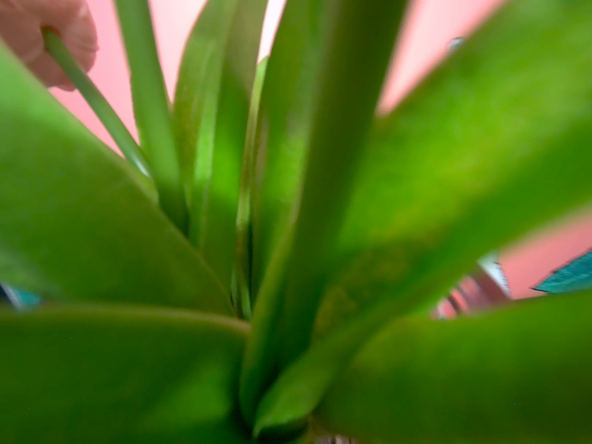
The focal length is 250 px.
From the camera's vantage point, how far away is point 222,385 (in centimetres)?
6.3

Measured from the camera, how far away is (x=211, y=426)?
60 mm

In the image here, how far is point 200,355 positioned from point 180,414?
0.01 metres

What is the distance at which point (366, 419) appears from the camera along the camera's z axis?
0.209 ft

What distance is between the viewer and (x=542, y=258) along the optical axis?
0.37 metres

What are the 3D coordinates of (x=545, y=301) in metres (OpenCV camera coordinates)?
(0.049, 0.015, 0.054)

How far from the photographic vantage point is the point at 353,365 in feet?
0.23

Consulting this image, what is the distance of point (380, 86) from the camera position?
5.1 centimetres

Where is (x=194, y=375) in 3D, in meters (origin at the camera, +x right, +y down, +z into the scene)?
(-0.024, 0.034, 0.058)

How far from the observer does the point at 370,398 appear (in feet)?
0.21

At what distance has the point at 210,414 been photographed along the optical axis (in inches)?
2.38

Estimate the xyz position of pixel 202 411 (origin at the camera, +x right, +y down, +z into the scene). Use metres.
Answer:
(-0.023, 0.043, 0.059)

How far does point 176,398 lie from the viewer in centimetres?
5.6
